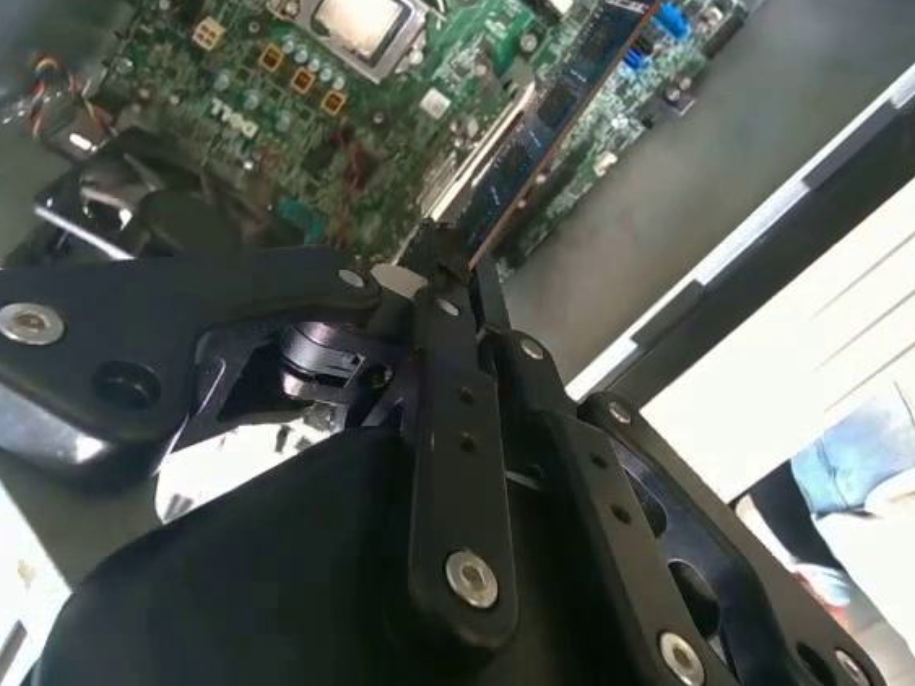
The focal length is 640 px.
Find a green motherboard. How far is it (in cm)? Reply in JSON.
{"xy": [348, 142], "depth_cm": 34.9}
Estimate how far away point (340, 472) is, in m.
0.078
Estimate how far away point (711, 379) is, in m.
0.457
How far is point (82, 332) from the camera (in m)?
0.071
